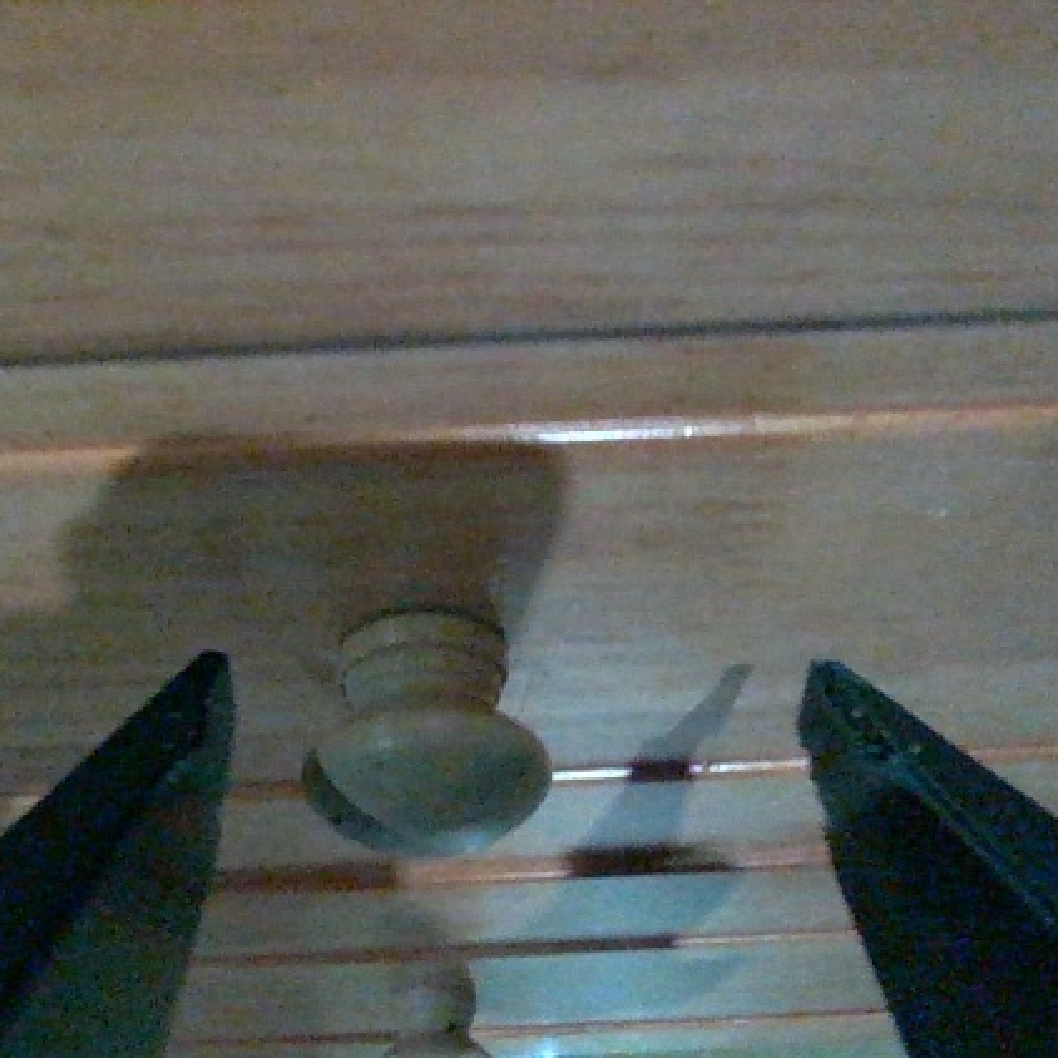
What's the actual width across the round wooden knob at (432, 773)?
It measures about 2.0 centimetres.
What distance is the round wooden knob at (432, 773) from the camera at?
9.5 centimetres, roughly.
